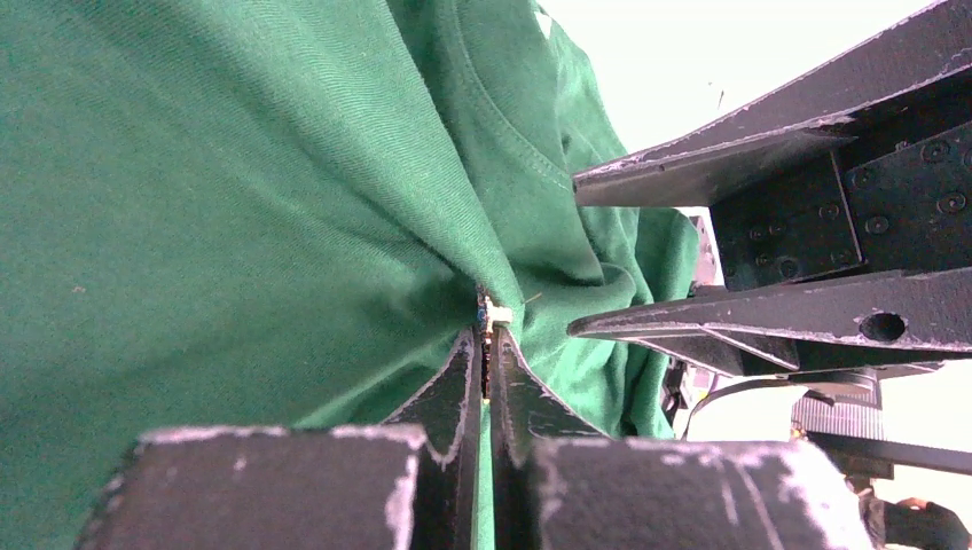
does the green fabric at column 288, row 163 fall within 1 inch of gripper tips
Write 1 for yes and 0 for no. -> 0
